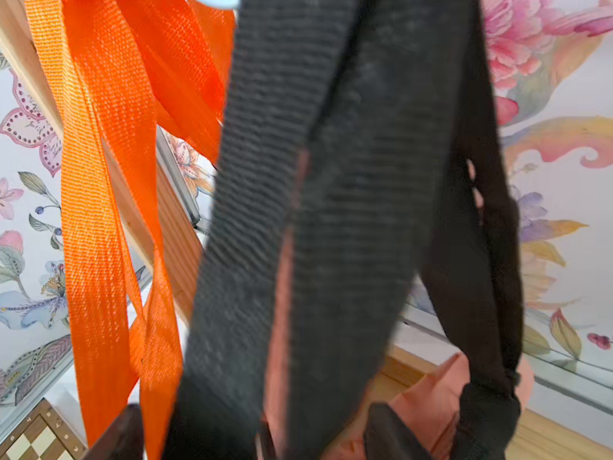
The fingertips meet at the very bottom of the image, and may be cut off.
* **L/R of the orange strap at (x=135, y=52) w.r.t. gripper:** left
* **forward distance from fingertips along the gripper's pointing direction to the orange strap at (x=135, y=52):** 86 millimeters
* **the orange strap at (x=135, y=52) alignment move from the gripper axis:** left: 44 millimeters; up: 73 millimeters
